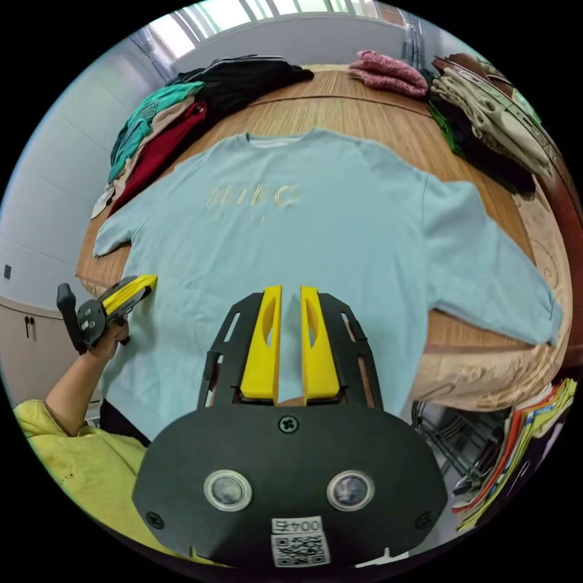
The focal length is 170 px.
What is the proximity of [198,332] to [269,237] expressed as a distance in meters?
0.216

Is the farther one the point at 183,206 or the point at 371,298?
the point at 183,206

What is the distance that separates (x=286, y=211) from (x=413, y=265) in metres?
0.233

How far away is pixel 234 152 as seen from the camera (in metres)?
0.358

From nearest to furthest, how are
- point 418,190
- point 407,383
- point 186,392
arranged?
point 407,383 < point 418,190 < point 186,392

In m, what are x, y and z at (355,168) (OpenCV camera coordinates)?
(0.129, -0.260, 0.276)

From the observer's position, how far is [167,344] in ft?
1.018

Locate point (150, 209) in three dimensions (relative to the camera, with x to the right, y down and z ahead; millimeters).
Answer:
(-463, -280, 392)

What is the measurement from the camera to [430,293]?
19.7 centimetres

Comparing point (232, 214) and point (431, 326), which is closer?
point (431, 326)

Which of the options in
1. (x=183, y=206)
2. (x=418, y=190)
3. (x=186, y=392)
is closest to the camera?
(x=418, y=190)

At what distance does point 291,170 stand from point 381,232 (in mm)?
228

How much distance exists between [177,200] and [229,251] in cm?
28.2

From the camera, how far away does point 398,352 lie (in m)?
0.199

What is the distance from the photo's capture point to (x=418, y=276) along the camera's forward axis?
0.686ft

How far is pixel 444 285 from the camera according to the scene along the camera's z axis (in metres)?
0.199

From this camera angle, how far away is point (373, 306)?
0.743 ft

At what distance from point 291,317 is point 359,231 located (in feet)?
0.578

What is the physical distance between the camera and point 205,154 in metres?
0.380

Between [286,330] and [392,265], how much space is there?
0.189 metres

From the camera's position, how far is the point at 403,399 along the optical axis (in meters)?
0.174

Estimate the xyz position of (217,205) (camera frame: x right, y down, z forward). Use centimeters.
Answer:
(-16.8, -19.9, 32.5)

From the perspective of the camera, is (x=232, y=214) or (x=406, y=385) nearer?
(x=406, y=385)
